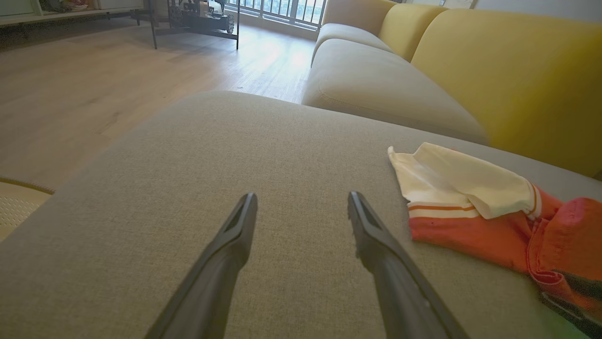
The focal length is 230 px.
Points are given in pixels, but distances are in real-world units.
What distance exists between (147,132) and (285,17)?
13.034 feet

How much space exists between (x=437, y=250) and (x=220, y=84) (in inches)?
60.09

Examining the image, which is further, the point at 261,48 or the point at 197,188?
the point at 261,48

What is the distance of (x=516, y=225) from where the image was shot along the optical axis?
24.7cm

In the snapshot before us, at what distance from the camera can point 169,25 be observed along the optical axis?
7.276 feet

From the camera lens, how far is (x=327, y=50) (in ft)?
3.792

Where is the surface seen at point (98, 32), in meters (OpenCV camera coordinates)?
(-1.660, -1.204, 1.781)

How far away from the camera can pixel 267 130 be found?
34.0cm

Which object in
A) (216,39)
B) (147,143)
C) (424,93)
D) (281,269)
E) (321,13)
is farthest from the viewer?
(321,13)

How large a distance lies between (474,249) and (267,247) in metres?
0.199

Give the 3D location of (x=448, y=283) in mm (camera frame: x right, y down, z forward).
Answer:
(131, 92, 201)

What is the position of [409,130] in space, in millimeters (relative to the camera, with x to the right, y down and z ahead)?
(211, -97, 450)

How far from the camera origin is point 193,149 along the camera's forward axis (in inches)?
11.02

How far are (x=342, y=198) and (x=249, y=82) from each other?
1.537 m

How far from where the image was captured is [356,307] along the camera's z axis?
17.6 cm

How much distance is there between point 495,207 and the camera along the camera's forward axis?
24.1 centimetres

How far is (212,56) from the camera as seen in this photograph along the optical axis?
6.034ft

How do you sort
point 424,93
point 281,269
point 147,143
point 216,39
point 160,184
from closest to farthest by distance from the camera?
point 281,269 → point 160,184 → point 147,143 → point 424,93 → point 216,39

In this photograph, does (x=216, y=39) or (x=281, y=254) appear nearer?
(x=281, y=254)

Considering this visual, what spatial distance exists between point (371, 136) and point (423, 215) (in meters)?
0.191

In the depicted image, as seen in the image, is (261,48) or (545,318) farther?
(261,48)

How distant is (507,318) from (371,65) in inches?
37.79

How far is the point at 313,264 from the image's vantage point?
19.3 cm
